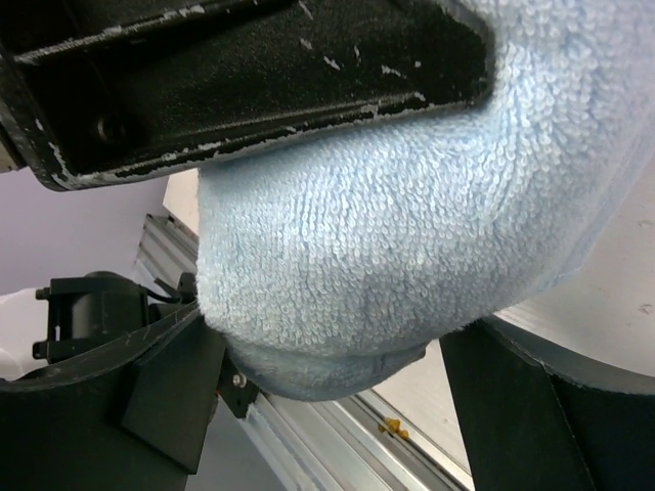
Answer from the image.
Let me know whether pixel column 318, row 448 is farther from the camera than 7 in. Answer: Yep
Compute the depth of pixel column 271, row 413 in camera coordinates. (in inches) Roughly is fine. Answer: About 13 in
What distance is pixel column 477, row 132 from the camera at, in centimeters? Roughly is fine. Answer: About 6 cm
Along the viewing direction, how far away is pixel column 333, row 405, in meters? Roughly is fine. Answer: About 0.29 m
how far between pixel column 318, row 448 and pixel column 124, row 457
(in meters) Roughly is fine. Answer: About 0.24 m
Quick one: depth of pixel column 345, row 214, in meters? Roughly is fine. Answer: About 0.07 m
